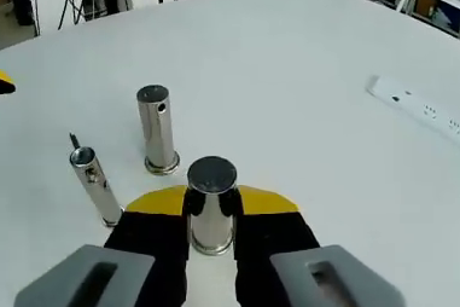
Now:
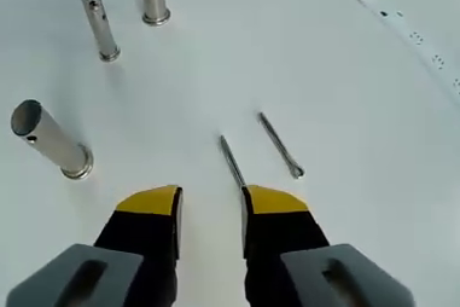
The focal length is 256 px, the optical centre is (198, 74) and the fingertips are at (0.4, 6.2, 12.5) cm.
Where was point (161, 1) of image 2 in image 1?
[169, 144]
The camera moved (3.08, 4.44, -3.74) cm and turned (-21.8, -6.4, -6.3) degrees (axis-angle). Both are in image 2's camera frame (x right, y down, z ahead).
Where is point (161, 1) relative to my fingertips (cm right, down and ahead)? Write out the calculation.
Match in image 1: (169, 144)
Lens distortion: too large to triangulate
Estimated depth: about 21.6 cm
Right of the camera: about -3.2 cm
Down from the camera: about -6.3 cm
Offset = (right, down, depth) - fingertips = (-3.2, -6.3, 21.6) - (0.4, 6.2, 12.5) = (-3.6, -12.5, 9.1) cm
Between the fingers? no
